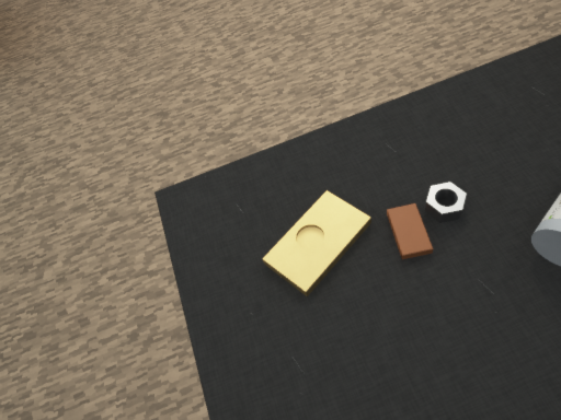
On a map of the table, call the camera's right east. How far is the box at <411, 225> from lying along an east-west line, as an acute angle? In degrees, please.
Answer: 82°
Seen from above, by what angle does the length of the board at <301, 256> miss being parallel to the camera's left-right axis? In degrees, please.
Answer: 48°
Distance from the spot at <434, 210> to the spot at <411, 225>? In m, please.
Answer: 0.03 m
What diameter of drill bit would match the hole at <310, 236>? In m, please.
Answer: 0.03 m
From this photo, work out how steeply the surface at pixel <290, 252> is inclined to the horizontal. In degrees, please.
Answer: 0°
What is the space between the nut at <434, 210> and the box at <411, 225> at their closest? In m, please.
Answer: 0.01 m
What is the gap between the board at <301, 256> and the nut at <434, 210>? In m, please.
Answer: 0.06 m
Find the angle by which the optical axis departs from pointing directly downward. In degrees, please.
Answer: 34°
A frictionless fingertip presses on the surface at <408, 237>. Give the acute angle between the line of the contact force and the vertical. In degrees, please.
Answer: 0°
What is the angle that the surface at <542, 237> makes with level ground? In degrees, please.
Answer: 90°
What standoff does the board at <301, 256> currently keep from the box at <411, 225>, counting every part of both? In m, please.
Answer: 0.02 m
